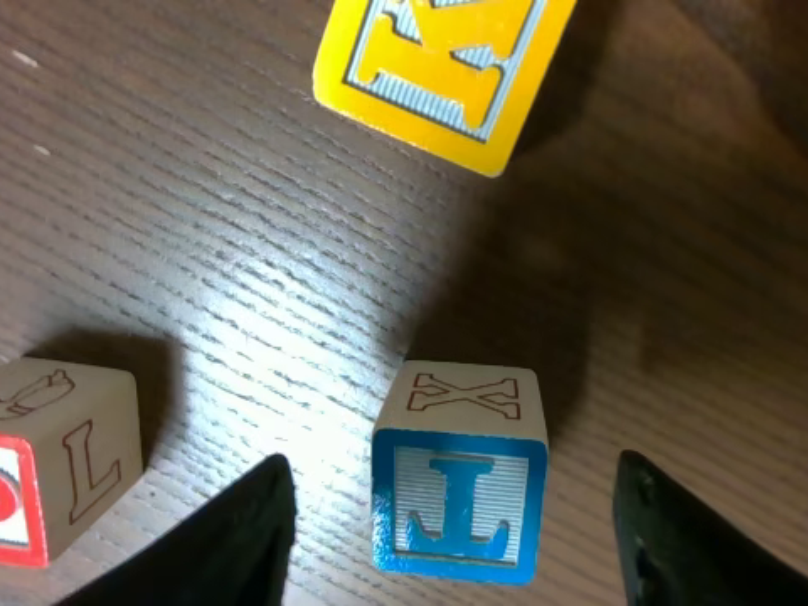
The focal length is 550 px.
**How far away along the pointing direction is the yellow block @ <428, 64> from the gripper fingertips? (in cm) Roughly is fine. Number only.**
1

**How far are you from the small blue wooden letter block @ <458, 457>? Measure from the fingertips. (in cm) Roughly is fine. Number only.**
1

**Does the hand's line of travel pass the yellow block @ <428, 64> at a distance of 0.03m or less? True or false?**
False

